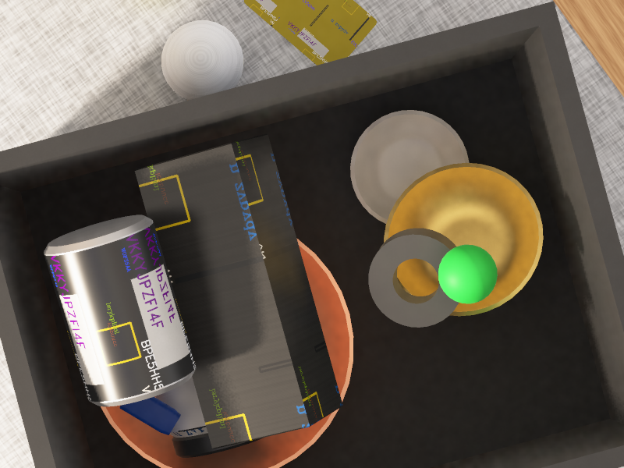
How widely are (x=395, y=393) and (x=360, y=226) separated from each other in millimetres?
125

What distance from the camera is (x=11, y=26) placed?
1.741 metres

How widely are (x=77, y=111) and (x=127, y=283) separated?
0.869ft

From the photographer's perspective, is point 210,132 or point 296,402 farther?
point 210,132

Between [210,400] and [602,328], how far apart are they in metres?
0.277

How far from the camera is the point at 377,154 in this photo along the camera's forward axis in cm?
173.0

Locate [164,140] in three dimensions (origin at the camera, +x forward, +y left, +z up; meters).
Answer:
(1.624, 0.102, 0.064)

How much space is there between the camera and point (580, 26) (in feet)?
8.751

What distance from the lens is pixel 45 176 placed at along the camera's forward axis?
1.656 meters

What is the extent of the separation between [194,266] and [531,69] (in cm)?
27.4

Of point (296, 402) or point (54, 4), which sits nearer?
point (296, 402)

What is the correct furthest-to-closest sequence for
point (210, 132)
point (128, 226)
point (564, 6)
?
point (564, 6), point (210, 132), point (128, 226)

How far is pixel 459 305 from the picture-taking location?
1.657 meters

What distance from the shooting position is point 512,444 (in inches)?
68.12

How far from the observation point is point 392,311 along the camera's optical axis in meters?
1.626

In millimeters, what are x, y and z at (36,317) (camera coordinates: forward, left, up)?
(1625, 190, -57)

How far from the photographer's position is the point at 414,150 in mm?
1731
